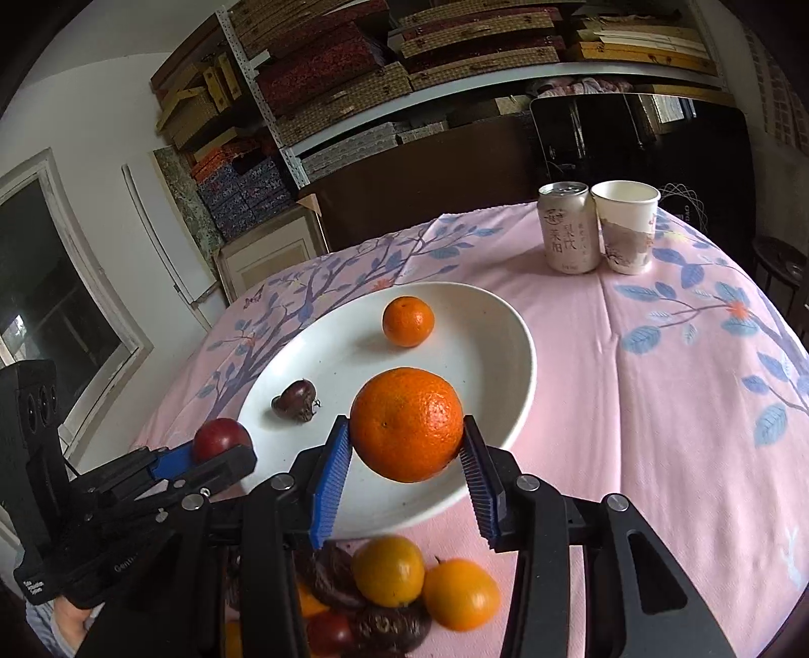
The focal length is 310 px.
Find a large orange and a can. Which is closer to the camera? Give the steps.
Large orange: pixel (405, 425), depth ≈ 10.7 cm
Can: pixel (566, 206), depth ≈ 25.0 cm
Compare the depths: 10.7 < 25.0
Closer to the camera: large orange
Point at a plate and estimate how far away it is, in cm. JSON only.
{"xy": [479, 345], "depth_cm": 25.4}
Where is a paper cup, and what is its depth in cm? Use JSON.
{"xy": [625, 204], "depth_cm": 20.5}
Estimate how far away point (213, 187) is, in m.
1.195
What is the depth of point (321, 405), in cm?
27.3
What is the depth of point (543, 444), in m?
0.177
